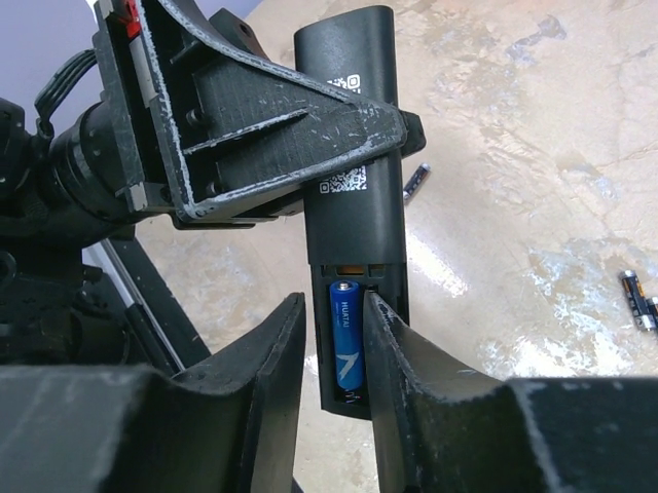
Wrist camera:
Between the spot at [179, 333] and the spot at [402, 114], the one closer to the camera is the spot at [402, 114].
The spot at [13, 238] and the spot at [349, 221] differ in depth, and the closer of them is the spot at [349, 221].
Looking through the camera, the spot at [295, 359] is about 4.3 inches away.
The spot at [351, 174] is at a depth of 5.6 inches.
